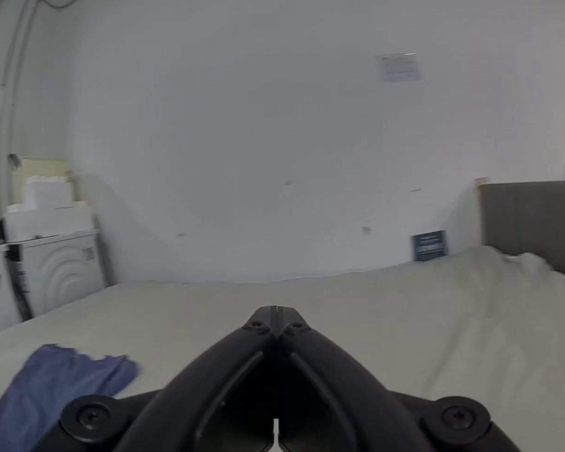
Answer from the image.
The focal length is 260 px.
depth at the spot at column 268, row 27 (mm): 1177
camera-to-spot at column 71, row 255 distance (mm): 1174
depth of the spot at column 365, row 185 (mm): 1205
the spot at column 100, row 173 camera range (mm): 1471
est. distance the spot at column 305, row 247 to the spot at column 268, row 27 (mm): 1213
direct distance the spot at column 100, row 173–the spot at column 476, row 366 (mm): 2018
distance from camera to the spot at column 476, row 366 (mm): 384
